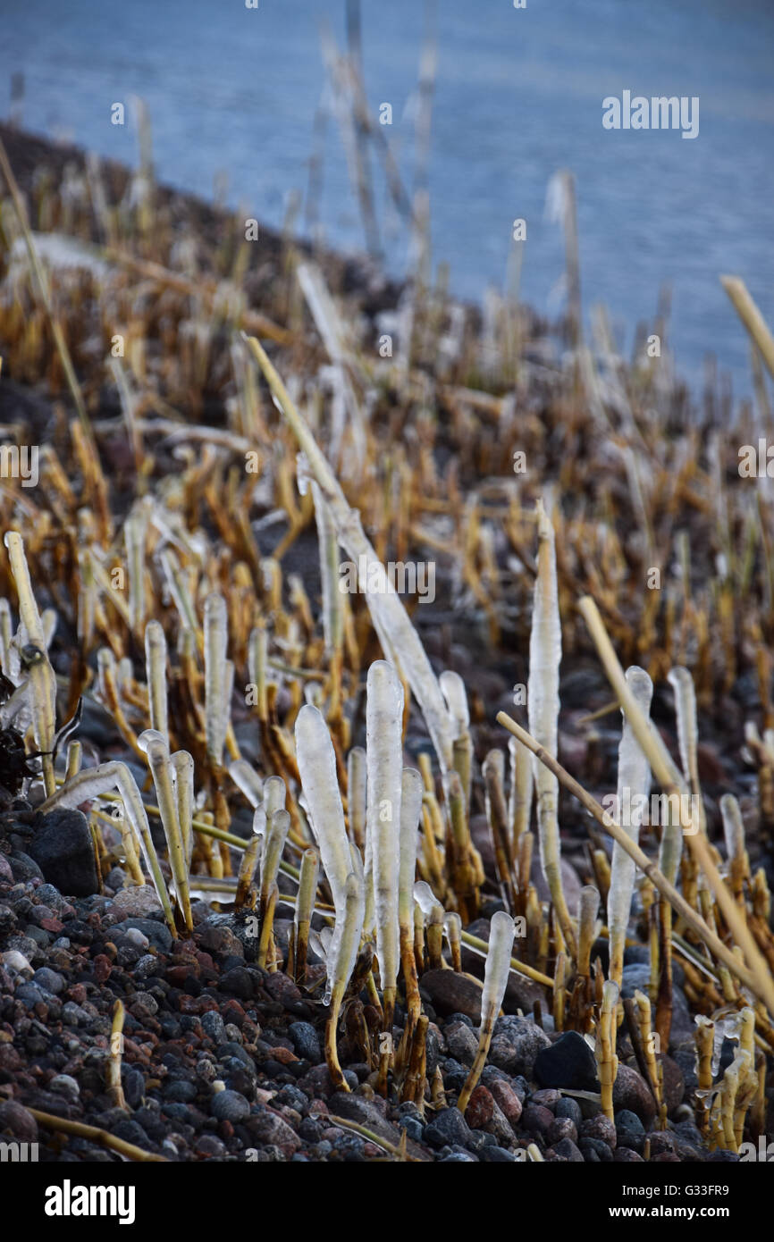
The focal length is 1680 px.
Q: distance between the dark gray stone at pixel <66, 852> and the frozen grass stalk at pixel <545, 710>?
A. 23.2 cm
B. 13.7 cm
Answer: A. 23.2 cm
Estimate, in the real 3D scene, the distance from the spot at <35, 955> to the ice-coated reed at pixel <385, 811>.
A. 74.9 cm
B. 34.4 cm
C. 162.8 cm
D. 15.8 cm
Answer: D. 15.8 cm
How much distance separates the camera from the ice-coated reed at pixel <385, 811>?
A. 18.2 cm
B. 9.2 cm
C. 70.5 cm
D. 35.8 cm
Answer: C. 70.5 cm
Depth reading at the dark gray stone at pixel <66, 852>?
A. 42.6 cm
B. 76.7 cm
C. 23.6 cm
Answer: B. 76.7 cm
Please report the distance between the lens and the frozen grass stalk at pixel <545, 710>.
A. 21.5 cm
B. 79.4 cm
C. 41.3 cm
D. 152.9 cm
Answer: B. 79.4 cm
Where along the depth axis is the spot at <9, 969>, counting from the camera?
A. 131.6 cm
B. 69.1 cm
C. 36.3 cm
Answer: B. 69.1 cm
